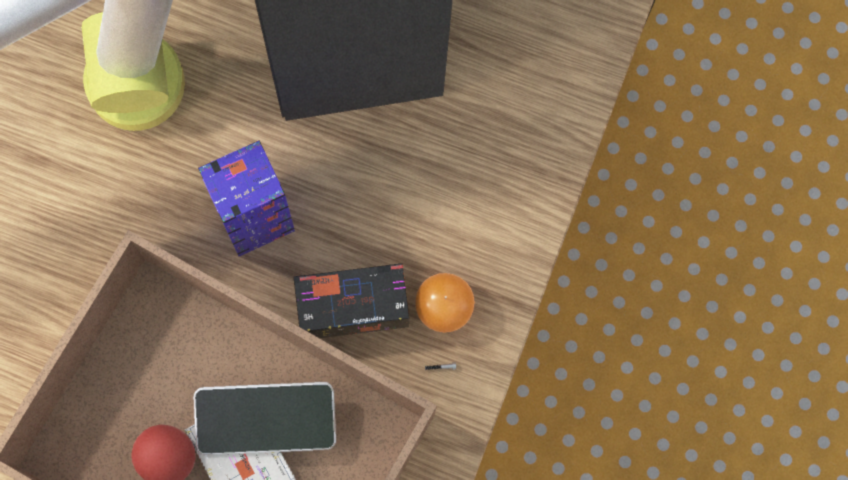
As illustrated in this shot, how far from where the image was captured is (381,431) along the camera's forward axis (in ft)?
6.857

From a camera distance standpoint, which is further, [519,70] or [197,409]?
[519,70]

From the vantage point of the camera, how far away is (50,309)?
2115mm

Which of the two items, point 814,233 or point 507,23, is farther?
point 814,233

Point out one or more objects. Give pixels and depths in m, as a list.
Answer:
- phone (265, 418): 2.049 m

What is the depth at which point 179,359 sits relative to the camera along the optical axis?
2.103 metres

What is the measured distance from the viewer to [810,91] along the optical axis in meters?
2.861

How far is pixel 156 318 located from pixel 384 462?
319 mm

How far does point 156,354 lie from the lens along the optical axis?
6.901ft

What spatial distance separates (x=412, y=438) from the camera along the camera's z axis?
197.2 centimetres

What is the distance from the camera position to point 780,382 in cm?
276.9

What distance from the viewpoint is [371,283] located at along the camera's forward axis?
6.749 feet

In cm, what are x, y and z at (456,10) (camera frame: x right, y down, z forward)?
(4.0, -28.2, 219.5)

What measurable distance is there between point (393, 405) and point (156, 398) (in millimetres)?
278

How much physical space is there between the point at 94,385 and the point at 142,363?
61mm

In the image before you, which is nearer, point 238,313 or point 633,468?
point 238,313

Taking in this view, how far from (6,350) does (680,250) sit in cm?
114.3

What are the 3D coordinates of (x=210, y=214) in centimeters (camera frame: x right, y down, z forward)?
(-25.6, -3.1, 214.0)
